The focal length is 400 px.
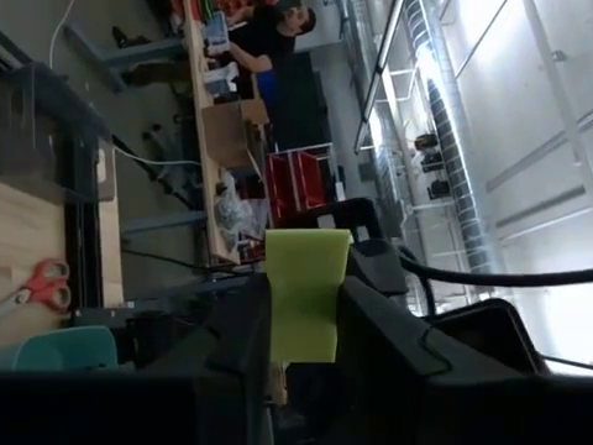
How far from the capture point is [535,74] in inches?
127.17

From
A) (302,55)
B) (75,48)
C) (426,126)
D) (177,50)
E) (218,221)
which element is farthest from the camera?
(302,55)

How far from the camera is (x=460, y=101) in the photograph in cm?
410.5

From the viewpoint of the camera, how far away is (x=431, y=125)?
4.529m

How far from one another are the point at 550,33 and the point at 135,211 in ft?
10.868

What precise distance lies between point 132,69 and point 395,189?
316.5 centimetres

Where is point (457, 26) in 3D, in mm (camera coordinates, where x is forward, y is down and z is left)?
(4167, -1989, -1628)

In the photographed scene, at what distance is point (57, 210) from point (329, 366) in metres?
0.558

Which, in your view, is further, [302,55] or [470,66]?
[302,55]

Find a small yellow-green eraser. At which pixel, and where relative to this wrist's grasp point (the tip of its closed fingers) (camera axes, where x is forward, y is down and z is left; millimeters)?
[307,294], offset (-8, -2, 0)

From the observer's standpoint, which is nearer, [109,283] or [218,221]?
[109,283]

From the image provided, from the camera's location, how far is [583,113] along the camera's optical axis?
2796mm

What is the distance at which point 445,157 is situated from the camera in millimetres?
4235

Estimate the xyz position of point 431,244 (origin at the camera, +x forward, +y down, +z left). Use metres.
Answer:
(4.530, 0.241, -1.486)

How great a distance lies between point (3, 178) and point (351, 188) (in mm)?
4579

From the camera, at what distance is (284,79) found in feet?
16.940

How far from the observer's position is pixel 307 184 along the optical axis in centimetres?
473.9

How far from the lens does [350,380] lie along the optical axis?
0.296ft
